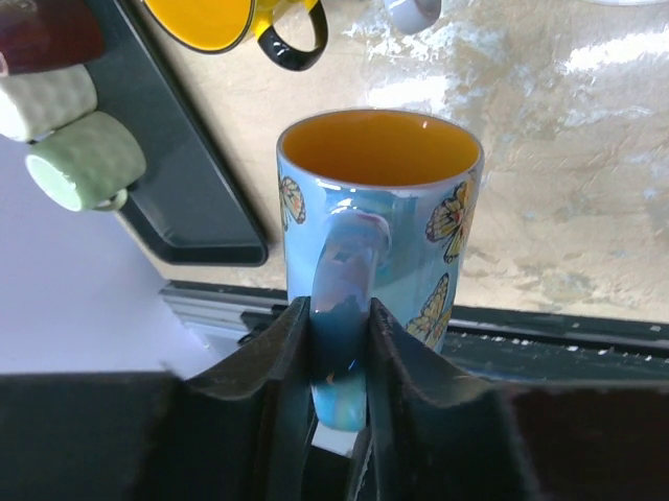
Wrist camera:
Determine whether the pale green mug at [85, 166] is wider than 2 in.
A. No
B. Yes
B
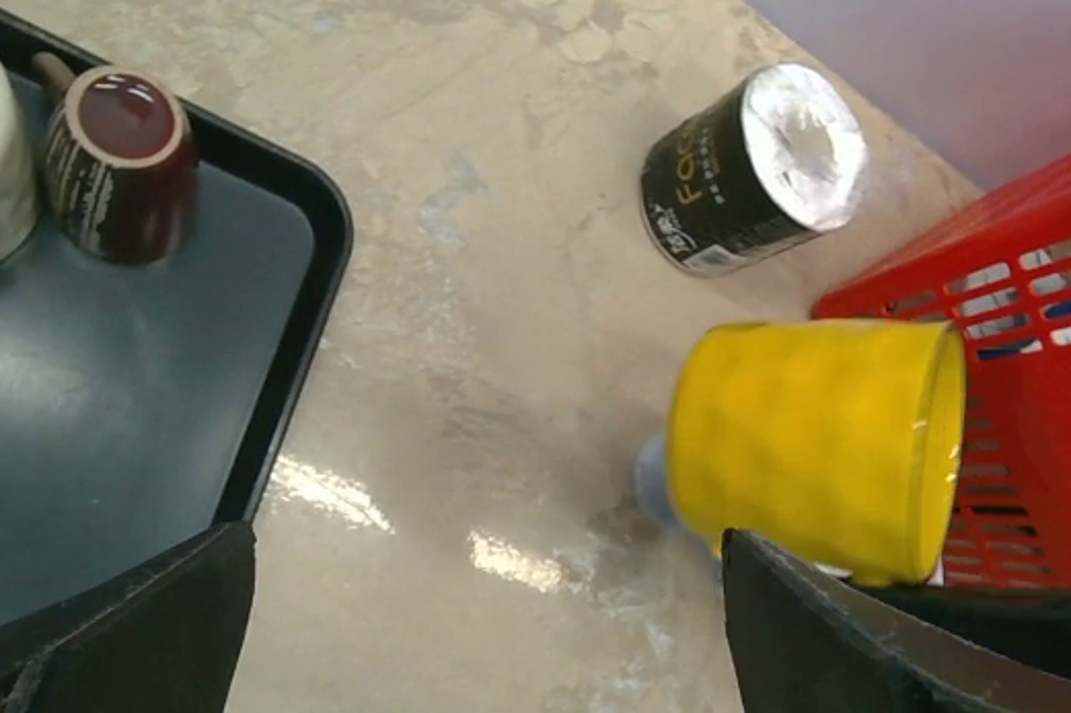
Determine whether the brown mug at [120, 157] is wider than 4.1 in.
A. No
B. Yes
A
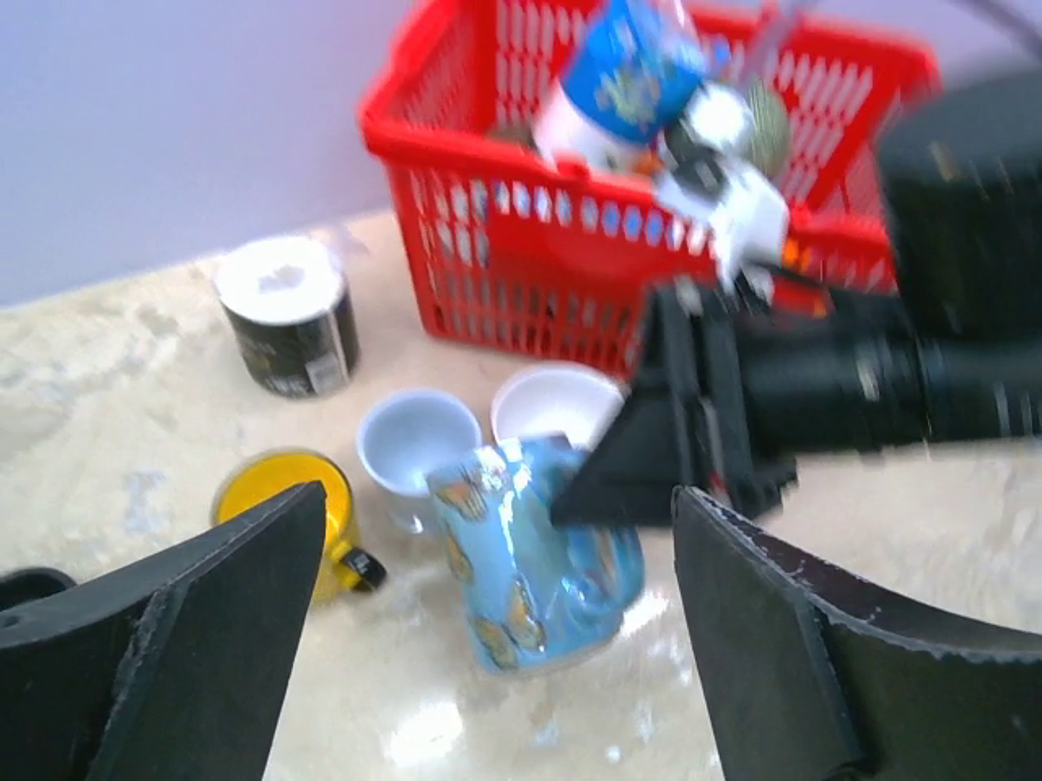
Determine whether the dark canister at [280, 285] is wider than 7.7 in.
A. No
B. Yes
A
